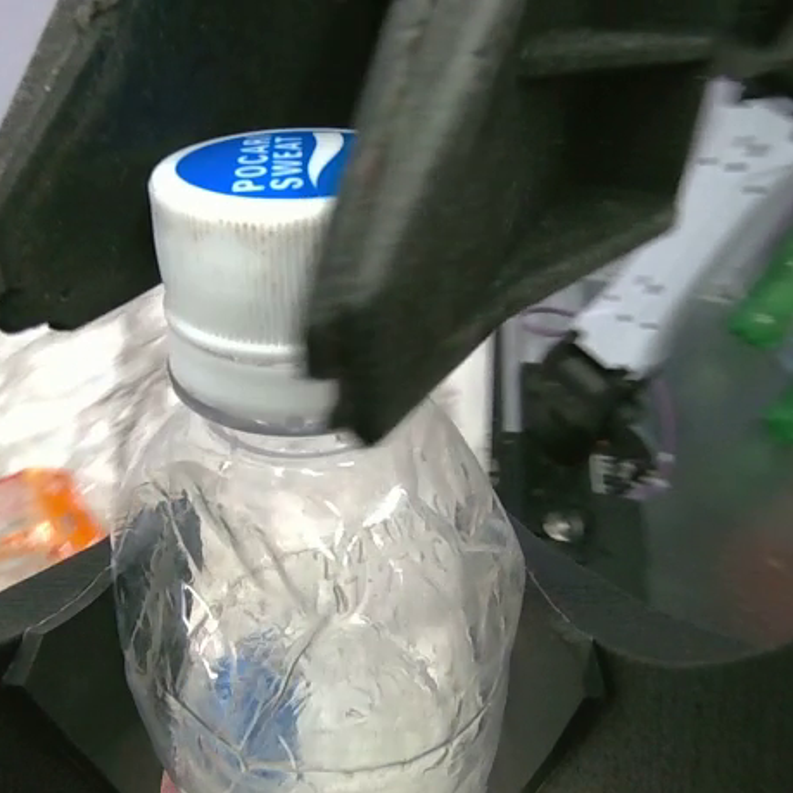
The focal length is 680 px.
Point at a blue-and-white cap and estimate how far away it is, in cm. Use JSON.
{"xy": [241, 204], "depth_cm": 6.0}
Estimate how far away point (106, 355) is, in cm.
64.8
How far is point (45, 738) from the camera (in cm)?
7.2
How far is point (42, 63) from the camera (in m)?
0.07
